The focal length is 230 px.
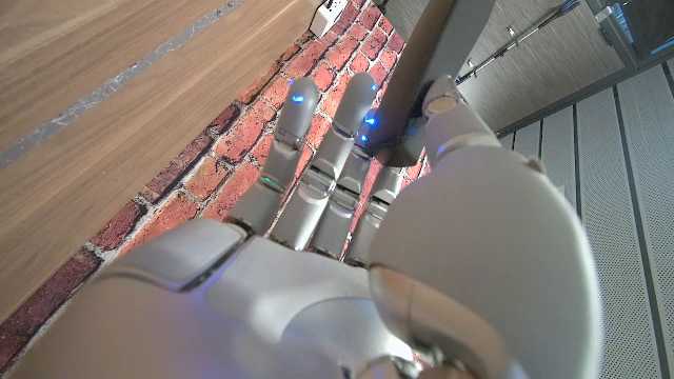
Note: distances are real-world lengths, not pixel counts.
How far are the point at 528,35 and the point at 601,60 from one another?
54.9 cm

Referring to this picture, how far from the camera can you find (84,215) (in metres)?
0.351

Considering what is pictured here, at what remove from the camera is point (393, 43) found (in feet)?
2.969

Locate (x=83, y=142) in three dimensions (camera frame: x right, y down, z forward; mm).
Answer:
(-296, -59, 270)

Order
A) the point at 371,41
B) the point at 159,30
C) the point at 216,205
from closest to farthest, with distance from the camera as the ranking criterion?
the point at 159,30 → the point at 216,205 → the point at 371,41

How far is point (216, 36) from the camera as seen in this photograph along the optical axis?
0.363 meters

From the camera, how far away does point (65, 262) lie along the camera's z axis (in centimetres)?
38.5

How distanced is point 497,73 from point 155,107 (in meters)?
2.041

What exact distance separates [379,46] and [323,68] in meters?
0.285

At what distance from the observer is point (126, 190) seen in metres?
0.409

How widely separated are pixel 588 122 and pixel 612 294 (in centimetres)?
101.3

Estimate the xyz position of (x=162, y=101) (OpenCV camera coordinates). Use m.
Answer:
(-0.264, -0.132, 0.347)

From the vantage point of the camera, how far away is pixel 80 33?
0.199 m

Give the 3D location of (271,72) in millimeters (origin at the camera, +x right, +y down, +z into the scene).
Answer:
(-190, -316, 636)

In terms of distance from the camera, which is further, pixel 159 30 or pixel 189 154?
pixel 189 154

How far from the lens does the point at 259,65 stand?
582mm

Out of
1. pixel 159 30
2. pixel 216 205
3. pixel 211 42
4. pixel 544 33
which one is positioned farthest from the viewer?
pixel 544 33

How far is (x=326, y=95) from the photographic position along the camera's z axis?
0.695 meters

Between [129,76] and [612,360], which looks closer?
[129,76]

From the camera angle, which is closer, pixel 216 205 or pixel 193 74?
pixel 193 74

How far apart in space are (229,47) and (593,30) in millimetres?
2243

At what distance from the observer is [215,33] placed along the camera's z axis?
35.6 cm

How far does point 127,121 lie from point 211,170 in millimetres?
212
